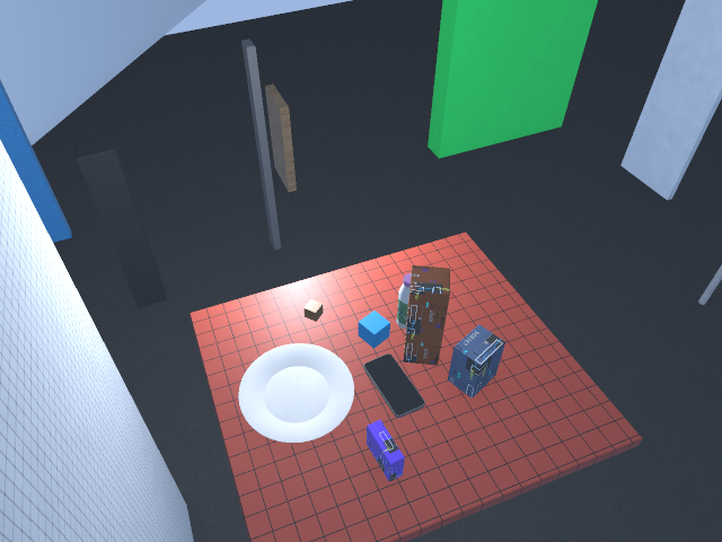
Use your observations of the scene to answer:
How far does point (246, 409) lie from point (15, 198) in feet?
1.870

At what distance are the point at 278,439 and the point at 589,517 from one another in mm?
1359

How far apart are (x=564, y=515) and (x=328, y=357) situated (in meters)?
1.223

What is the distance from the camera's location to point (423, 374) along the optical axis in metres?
1.204

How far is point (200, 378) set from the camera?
7.558ft

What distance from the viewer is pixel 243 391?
114.8 centimetres

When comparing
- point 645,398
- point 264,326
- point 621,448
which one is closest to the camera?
point 621,448

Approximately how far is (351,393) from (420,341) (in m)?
0.176

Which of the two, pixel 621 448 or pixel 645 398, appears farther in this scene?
pixel 645 398

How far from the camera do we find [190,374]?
231.9 cm

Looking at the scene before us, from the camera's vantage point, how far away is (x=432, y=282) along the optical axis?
1.084 meters

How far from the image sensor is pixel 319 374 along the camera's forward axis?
1195 mm

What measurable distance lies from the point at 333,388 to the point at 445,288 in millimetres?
315

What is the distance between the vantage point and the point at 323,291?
4.493ft

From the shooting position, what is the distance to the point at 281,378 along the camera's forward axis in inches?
46.68

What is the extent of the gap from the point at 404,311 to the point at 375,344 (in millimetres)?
98

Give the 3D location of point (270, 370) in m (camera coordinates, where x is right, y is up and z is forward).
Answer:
(-0.194, -0.213, 1.195)

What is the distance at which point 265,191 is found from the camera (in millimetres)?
2611

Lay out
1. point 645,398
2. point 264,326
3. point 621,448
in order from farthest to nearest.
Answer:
point 645,398 → point 264,326 → point 621,448

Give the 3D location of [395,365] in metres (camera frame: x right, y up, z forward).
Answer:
(0.072, -0.200, 1.210)

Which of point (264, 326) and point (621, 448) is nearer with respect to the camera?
point (621, 448)

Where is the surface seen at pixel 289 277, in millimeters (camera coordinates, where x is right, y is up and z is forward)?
(-348, -30, 2724)
